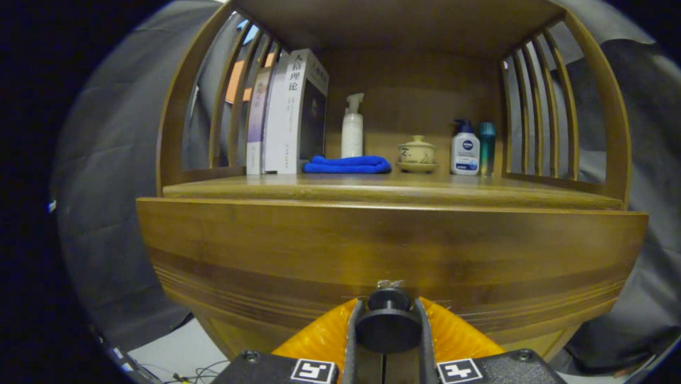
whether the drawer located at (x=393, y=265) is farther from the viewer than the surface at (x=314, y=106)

nope

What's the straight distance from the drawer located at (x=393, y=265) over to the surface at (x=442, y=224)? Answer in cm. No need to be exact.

Just about 4 cm.

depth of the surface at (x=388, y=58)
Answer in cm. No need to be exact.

Somewhere near 47 cm.

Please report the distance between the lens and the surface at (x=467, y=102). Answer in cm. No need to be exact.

Approximately 45 cm.

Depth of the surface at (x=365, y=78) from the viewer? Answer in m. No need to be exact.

0.49 m from the camera.

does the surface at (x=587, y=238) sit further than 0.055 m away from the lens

yep

